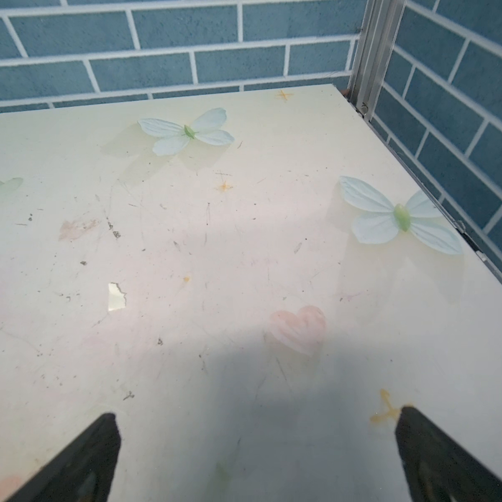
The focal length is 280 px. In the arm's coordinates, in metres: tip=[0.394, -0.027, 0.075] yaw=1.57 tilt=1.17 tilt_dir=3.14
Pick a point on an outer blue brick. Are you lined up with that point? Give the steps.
Outer blue brick: at (78, 34)
Where the gripper would land if lowered straight down: (251, 451)
Error right in the picture ≈ -0.195 m
Error up in the picture ≈ 0.362 m
Picture right, in the arm's axes = (cos(yaw), sin(yaw)) = (cos(1.57), sin(1.57)) = (0.001, 1.000)
Picture up, in the arm's axes = (-sin(yaw), cos(yaw)) = (-1.000, 0.001)
Move = error right × picture right + error up × picture up = -0.195 × (0.001, 1.000) + 0.362 × (-1.000, 0.001) = (-0.362, -0.195) m
New position = tip + move = (0.394, -0.027) + (-0.362, -0.195) = (0.032, -0.222) m
Length of the move = √((-0.362)² + (-0.195)²) = 0.411 m
Lined up (within 0.02 m)? 0.411 ≥ 0.02, so no
